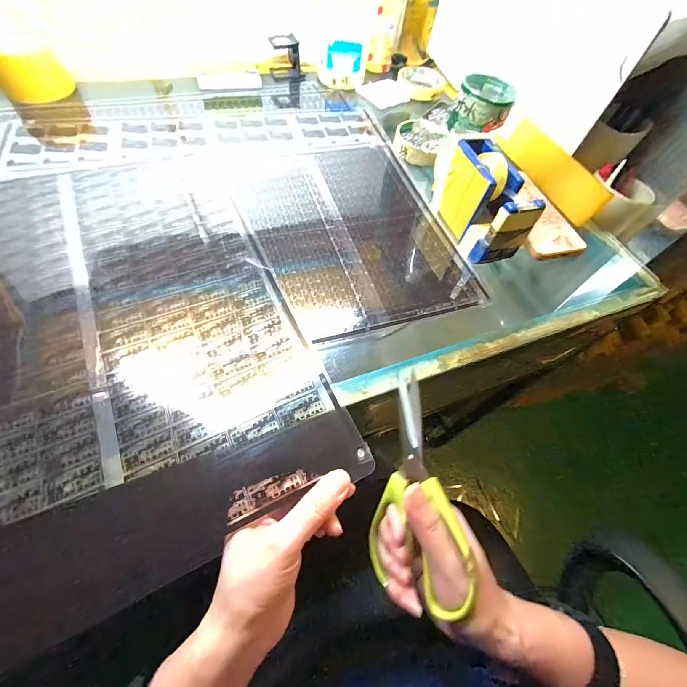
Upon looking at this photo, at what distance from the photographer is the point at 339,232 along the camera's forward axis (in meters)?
0.389

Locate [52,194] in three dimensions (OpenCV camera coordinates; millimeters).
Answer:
(-324, -166, 370)

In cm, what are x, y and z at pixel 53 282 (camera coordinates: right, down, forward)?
(-27.1, -5.7, 31.1)

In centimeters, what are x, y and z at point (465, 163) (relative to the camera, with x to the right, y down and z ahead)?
(13.4, -19.7, 36.5)

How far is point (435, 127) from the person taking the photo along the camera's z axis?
0.514 meters

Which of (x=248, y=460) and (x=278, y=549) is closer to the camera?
(x=278, y=549)

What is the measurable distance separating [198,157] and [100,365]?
0.999 ft

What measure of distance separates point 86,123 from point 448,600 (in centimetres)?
66.6

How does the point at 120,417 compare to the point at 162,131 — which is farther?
the point at 162,131

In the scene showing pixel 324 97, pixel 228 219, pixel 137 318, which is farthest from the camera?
pixel 324 97

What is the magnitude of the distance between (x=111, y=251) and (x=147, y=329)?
10.5 cm

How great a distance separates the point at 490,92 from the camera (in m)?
0.411

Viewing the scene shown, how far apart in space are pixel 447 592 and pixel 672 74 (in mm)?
638

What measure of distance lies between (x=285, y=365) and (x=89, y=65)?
2.121 ft

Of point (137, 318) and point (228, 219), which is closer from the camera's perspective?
point (137, 318)

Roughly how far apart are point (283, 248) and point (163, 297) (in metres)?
0.131

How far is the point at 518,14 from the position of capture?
508 mm

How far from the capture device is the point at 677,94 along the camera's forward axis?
42.3cm

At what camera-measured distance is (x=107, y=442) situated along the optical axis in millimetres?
248

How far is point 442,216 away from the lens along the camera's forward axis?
0.420 metres

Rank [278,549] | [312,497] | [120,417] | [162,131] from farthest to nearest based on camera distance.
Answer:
[162,131] > [120,417] > [312,497] > [278,549]

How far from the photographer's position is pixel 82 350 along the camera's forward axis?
0.281 m

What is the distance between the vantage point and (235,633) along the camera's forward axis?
192 millimetres
